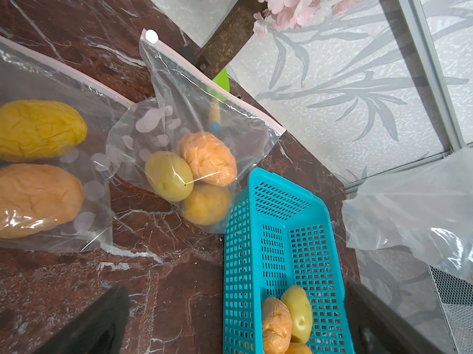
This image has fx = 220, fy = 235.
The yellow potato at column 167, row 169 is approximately 2 inches in width.
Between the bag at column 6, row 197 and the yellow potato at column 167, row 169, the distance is 6 inches.
